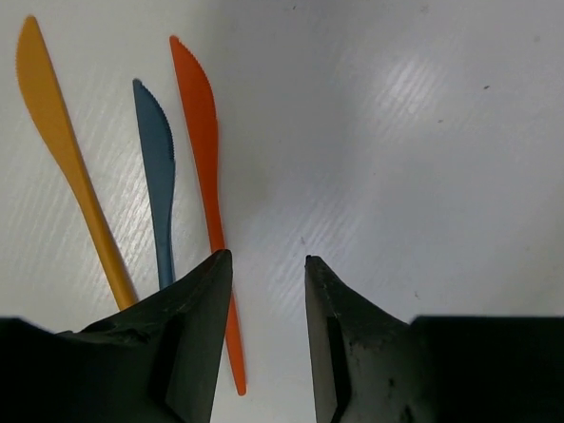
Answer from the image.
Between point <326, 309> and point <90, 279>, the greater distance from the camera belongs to point <90, 279>.
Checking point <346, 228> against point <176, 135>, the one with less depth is point <176, 135>.
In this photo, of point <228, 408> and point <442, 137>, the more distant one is point <228, 408>.
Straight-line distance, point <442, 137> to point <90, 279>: nineteen centimetres.
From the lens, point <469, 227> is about twenty-one centimetres away.
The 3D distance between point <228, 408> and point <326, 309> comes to seventeen centimetres.
